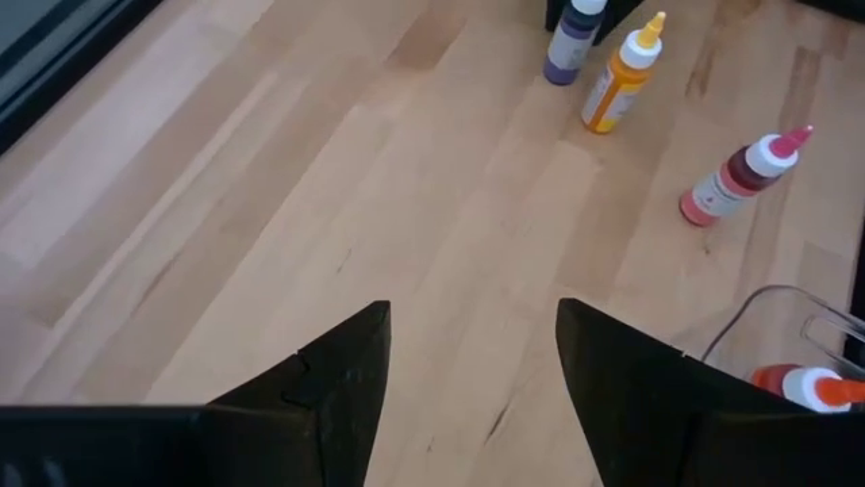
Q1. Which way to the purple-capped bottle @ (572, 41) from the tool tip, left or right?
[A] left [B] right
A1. [B]

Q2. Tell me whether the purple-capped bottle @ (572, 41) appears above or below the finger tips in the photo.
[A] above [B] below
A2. [A]

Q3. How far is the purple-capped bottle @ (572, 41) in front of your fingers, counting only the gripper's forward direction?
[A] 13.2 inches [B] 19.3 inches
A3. [A]

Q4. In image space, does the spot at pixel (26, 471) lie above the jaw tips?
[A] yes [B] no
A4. [B]

